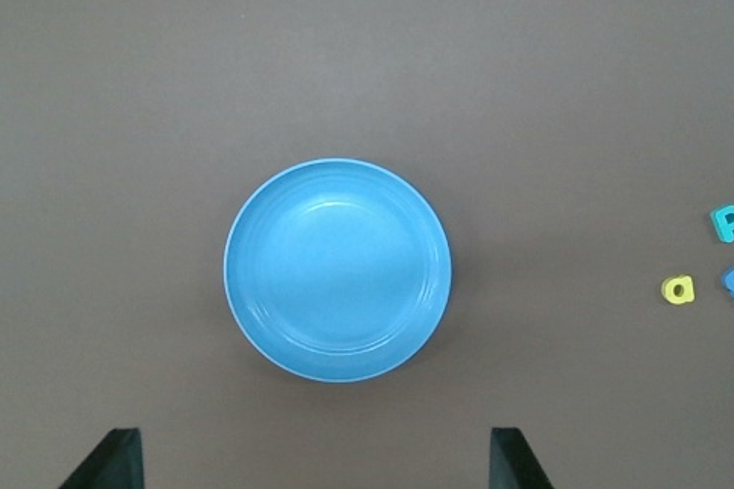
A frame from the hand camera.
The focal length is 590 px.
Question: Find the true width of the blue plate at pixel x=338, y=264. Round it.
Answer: 20 cm

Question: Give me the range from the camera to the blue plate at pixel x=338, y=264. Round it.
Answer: 53 cm

